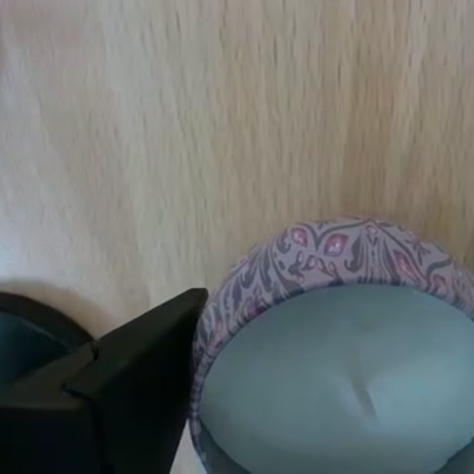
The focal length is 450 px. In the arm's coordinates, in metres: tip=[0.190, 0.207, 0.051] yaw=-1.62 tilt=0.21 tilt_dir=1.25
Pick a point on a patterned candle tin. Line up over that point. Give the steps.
Patterned candle tin: pixel (350, 349)
Going straight down, the gripper lands at: (344, 307)
Gap right in the picture: about 0.005 m
Gap up in the picture: about 0.007 m, after correcting for the viewing angle (in raw pixels, the point is below the landing spot)
Picture right, in the arm's axes = (cos(yaw), sin(yaw)) = (cos(-1.62), sin(-1.62)) = (-0.049, -0.999)
Picture up, in the arm's axes = (-sin(yaw), cos(yaw)) = (0.999, -0.049)
Move = gap right * picture right + gap up * picture up = 0.005 * (-0.049, -0.999) + 0.007 * (0.999, -0.049) = (0.007, -0.005) m
Target = tip + move = (0.190, 0.207) + (0.007, -0.005) = (0.197, 0.202) m
Distance to move = sqrt(0.007^2 + (-0.005)^2) = 0.009 m
Already lined up (within 0.02 m)? 0.009 < 0.02, so yes
